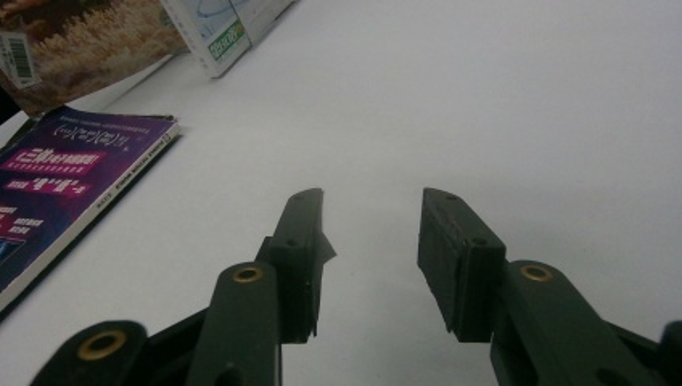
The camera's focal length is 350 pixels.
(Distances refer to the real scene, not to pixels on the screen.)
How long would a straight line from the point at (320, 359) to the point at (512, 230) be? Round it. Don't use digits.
nine centimetres
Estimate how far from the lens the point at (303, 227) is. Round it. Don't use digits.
eight centimetres
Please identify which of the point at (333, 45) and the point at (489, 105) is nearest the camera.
the point at (489, 105)
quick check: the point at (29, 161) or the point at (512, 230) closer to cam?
the point at (512, 230)
